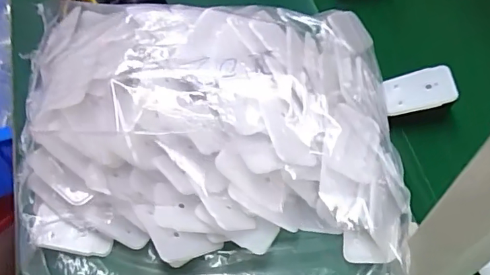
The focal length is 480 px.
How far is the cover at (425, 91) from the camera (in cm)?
46.6
